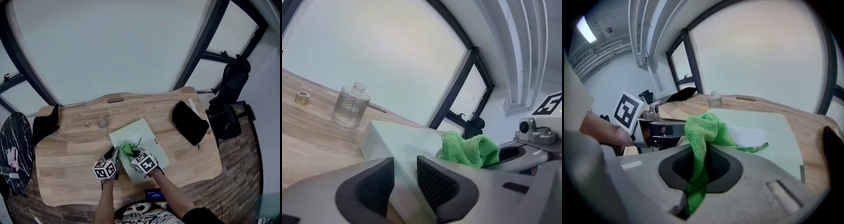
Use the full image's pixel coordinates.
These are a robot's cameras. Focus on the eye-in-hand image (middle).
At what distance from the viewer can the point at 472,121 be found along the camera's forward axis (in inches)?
51.50

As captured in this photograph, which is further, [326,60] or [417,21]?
[417,21]

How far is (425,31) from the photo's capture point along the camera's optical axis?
2.438 ft

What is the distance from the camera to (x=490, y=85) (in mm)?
1536

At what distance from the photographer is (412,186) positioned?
0.089m

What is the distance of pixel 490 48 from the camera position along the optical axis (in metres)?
0.927

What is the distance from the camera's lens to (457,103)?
1.280 m

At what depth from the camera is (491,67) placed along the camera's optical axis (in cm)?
123.6

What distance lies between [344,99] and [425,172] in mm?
181

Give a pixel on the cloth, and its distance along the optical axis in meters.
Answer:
(467, 148), 0.102 meters

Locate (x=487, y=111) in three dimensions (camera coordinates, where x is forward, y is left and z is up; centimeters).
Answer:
(160.2, -111.6, 0.7)

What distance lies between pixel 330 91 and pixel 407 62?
2.131 feet

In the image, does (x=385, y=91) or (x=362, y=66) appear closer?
(x=362, y=66)

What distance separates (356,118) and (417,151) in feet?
0.459

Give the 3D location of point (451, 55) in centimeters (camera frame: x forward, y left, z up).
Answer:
(97.9, -32.3, 58.9)

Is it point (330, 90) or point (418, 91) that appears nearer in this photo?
point (330, 90)

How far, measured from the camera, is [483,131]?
157.4cm

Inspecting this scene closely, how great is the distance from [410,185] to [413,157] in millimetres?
42
